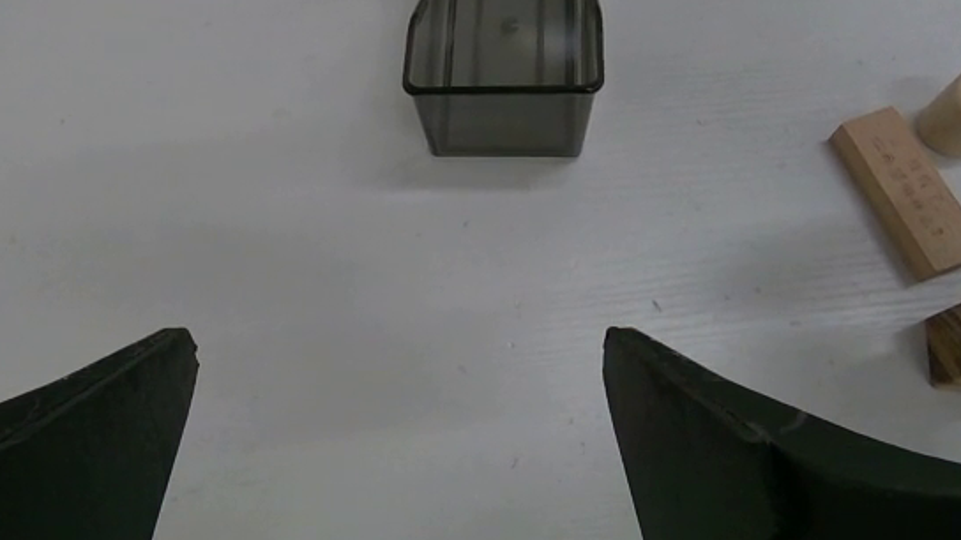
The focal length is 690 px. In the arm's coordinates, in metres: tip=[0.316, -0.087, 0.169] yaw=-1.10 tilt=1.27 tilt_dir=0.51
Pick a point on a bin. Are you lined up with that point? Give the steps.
Bin: at (504, 11)
Spot straight below the gripper: (455, 441)
Gap right in the picture ≈ 0.032 m
Gap up in the picture ≈ 0.217 m
Picture right, in the arm's axes = (cos(yaw), sin(yaw)) = (cos(-1.10), sin(-1.10)) = (0.454, -0.891)
Picture up, in the arm's axes = (-sin(yaw), cos(yaw)) = (0.891, 0.454)
Move = gap right · picture right + gap up · picture up = 0.032 · (0.454, -0.891) + 0.217 · (0.891, 0.454) = (0.208, 0.070) m
New position = tip + move = (0.316, -0.087) + (0.208, 0.070) = (0.524, -0.017) m
Length of the move = √(0.208² + 0.070²) = 0.219 m
Lined up (within 0.02 m)? 0.219 ≥ 0.02, so no
